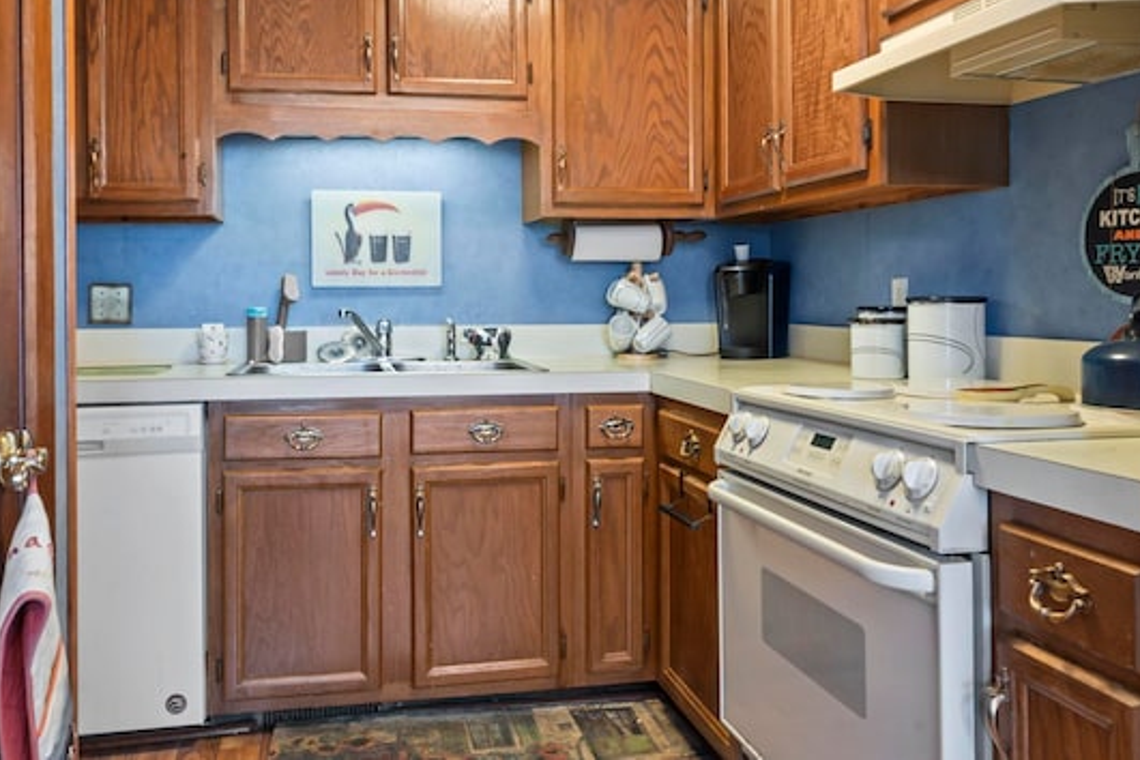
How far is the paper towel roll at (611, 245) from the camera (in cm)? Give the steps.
Endpoints: (569, 242), (665, 242)
True span ≈ 30.3 cm
Span in the image = 665 − 569 = 96 px
Focal length ≈ 990 px
Distance from the camera = focal length × true span / span in the image = 990 × 30.3 / 96 = 312.5 cm
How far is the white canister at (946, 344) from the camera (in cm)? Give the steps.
Endpoints: (946, 296), (946, 392)
True span ≈ 20.7 cm
Span in the image = 392 − 296 = 96 px
Distance from the camera = focal length × true span / span in the image = 990 × 20.7 / 96 = 213.5 cm
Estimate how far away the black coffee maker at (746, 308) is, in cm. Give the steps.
Endpoints: (751, 258), (751, 359)
True span ≈ 30.9 cm
Span in the image = 359 − 258 = 101 px
Distance from the camera = focal length × true span / span in the image = 990 × 30.9 / 101 = 302.9 cm
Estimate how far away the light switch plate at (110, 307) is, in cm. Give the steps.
Endpoints: (88, 304), (132, 304)
True span ≈ 13.3 cm
Span in the image = 132 − 88 = 44 px
Distance from the camera = focal length × true span / span in the image = 990 × 13.3 / 44 = 299.2 cm
